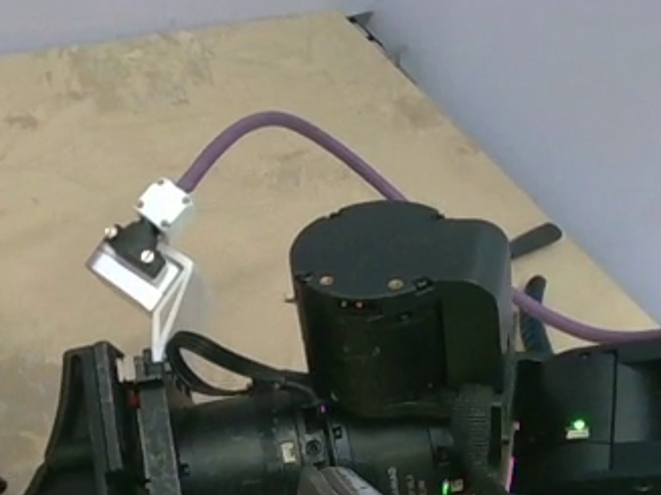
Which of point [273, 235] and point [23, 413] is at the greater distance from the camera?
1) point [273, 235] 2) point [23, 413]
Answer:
1
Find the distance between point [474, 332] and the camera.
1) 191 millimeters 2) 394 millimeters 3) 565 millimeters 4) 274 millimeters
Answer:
4
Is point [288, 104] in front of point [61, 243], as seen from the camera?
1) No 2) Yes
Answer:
1
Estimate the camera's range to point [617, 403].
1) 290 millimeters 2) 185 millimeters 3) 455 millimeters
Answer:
1
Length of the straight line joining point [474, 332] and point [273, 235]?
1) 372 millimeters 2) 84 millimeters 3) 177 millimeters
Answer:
1
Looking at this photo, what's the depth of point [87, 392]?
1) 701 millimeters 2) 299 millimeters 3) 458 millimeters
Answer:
2
